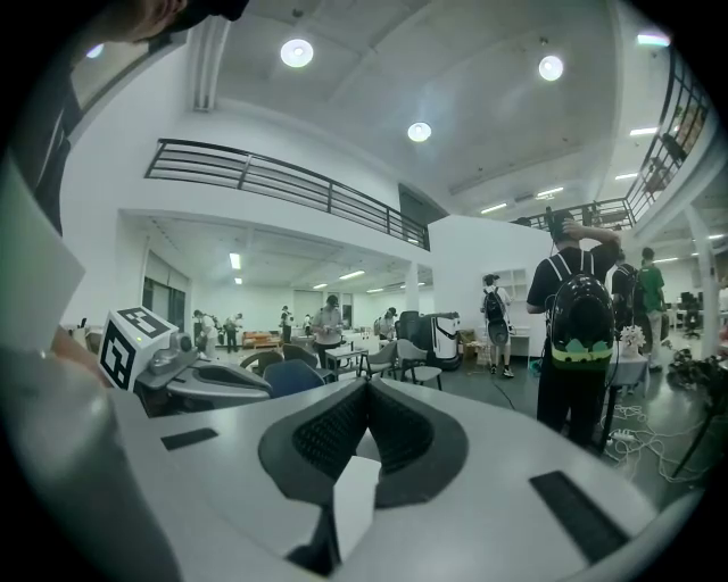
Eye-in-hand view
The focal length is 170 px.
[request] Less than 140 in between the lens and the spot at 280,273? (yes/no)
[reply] no
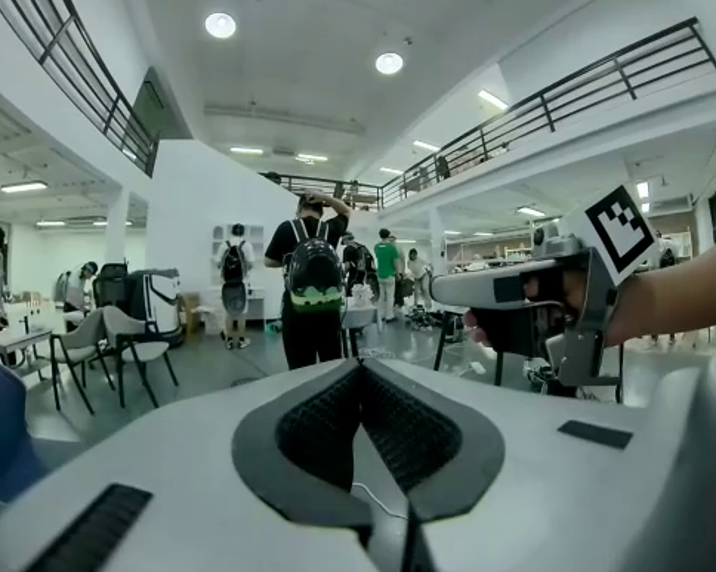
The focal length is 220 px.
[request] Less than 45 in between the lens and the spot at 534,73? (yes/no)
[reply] no
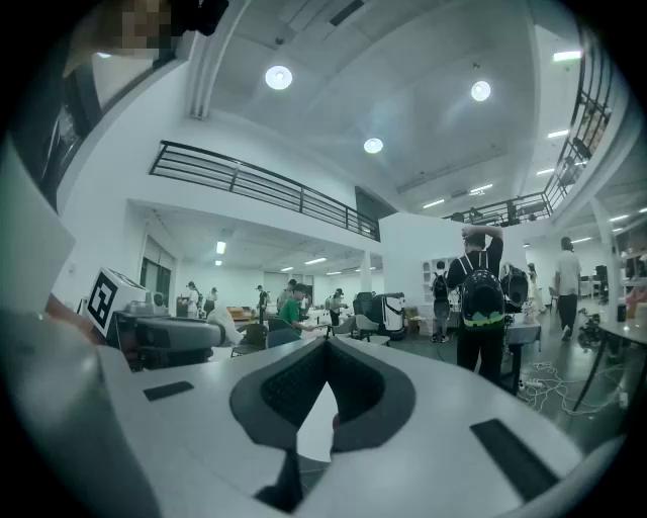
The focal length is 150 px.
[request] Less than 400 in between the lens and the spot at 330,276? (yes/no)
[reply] yes
